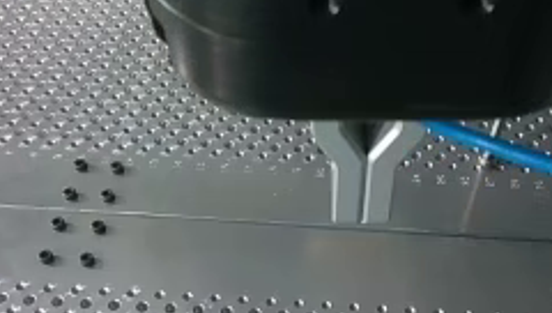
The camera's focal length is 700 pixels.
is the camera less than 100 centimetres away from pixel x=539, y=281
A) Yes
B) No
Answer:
A) Yes
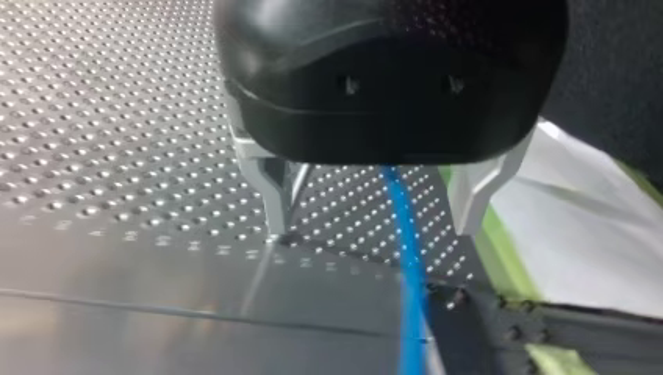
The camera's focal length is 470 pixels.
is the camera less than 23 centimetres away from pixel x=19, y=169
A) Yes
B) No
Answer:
B) No
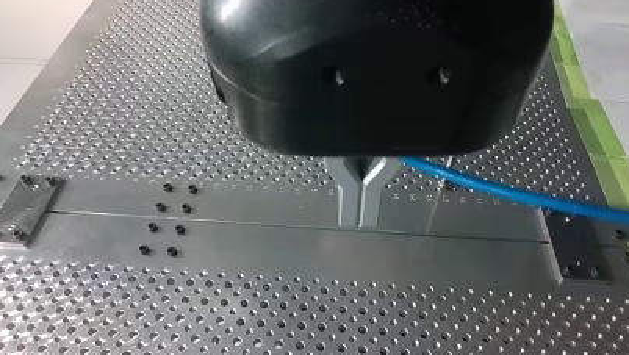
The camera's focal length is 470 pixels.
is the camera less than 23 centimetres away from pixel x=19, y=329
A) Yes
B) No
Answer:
B) No
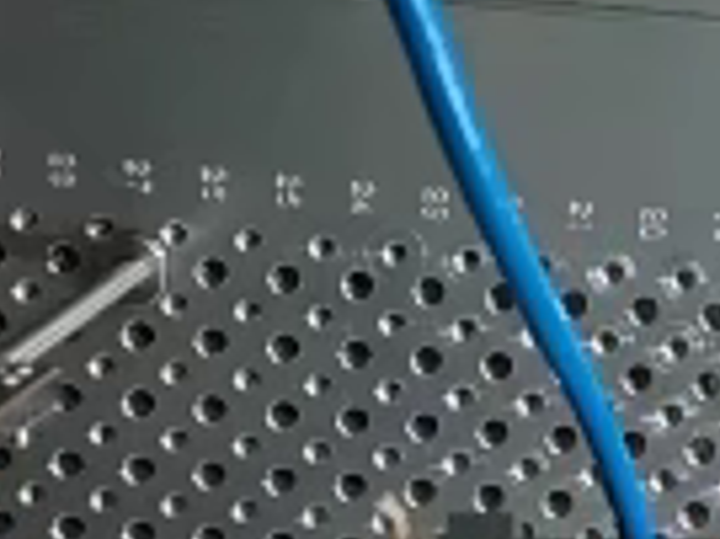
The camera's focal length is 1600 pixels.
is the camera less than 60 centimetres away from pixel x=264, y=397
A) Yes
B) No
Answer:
A) Yes
